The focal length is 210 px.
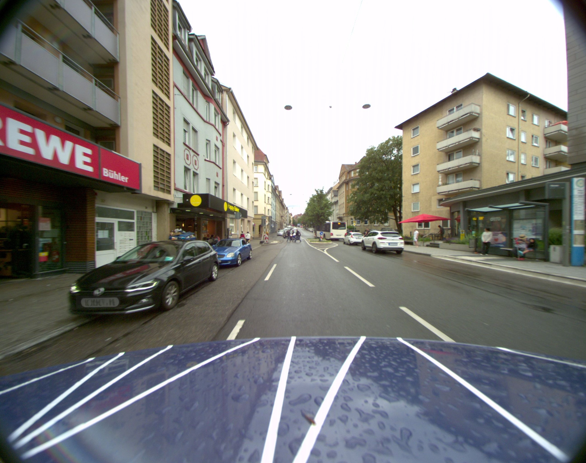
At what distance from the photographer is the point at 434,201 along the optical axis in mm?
27391

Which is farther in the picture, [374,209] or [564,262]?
[374,209]

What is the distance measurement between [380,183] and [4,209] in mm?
37755

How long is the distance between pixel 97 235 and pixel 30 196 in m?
2.15

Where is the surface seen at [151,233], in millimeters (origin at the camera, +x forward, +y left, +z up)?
(11234, 7792, 10)

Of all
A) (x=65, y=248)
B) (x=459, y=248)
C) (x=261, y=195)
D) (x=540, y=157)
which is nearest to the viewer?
(x=65, y=248)

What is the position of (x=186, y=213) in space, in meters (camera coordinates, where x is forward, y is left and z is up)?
(13.86, 7.23, 1.39)

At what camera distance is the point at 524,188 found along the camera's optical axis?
13.5 meters

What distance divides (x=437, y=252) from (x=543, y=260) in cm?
527

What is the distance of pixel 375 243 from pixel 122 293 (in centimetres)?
1342

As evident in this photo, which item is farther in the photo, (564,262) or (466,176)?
(466,176)

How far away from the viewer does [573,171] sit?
11.6 metres

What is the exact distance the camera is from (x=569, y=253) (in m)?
9.06

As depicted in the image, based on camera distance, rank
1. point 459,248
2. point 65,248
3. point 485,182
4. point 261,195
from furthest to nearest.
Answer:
1. point 261,195
2. point 485,182
3. point 459,248
4. point 65,248

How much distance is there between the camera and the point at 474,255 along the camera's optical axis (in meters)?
12.2

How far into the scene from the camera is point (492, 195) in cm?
1618

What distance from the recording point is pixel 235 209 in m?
16.8

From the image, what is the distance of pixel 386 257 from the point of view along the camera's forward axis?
42.3 feet

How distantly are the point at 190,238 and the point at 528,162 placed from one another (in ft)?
130

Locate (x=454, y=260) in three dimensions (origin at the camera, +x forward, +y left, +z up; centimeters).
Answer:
(1107, -861, -142)

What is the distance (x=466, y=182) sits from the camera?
22601mm

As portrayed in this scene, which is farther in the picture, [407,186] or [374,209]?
[374,209]

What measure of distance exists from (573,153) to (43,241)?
83.4ft
